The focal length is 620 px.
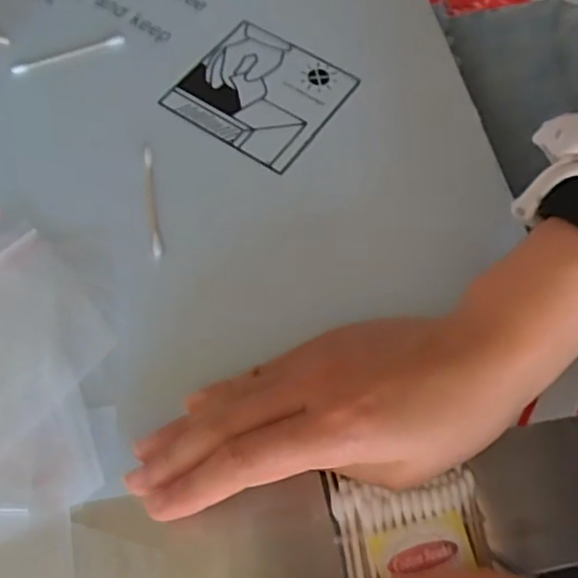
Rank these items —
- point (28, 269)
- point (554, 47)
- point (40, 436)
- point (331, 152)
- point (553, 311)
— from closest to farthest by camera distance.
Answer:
point (553, 311) → point (40, 436) → point (28, 269) → point (331, 152) → point (554, 47)

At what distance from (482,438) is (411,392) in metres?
0.04

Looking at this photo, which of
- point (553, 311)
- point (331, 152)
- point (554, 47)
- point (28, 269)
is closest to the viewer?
point (553, 311)

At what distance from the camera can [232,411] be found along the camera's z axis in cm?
25.1

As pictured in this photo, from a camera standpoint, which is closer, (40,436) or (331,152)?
(40,436)

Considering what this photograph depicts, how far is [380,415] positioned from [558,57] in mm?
284

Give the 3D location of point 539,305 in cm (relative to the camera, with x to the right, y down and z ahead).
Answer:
(9.9, 0.6, 24.4)

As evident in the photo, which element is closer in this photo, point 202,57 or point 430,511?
point 430,511

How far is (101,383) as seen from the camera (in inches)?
11.38

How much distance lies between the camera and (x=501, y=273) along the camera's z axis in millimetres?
263

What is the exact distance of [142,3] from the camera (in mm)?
417

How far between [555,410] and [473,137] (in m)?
0.16

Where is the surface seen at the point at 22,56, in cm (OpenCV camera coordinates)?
(-16.9, -14.8, 39.3)

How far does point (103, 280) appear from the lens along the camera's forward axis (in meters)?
0.32

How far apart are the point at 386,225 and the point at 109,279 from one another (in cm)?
15.1

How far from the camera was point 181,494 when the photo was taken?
0.24 metres

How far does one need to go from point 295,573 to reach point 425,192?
208 millimetres

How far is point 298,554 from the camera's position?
0.26 m

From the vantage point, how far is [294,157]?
1.161 feet

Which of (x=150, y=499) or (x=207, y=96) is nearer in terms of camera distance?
(x=150, y=499)

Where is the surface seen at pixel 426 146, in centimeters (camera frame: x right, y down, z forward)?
(8.1, -8.4, 36.6)

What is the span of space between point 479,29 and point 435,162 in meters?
0.13

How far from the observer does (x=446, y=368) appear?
0.24 meters
